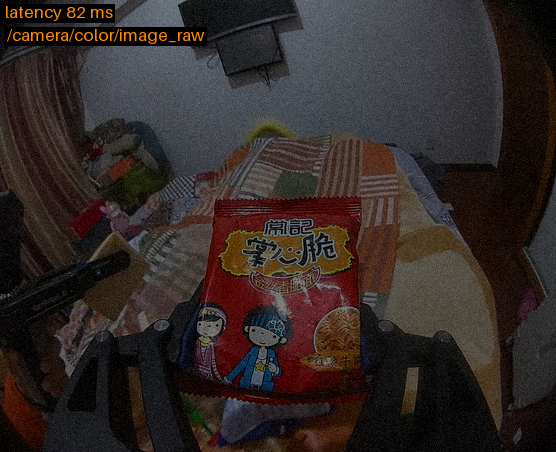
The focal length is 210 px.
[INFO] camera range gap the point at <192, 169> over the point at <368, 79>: 0.634 meters
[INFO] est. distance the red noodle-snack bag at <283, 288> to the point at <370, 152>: 0.618 meters
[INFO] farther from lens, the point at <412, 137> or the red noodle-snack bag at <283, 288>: the point at <412, 137>
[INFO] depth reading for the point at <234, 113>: 1.373 meters
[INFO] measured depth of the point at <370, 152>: 0.568 meters
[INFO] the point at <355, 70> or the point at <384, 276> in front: the point at <384, 276>
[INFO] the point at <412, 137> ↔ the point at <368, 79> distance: 0.556 meters
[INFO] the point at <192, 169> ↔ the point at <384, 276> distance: 1.780 meters
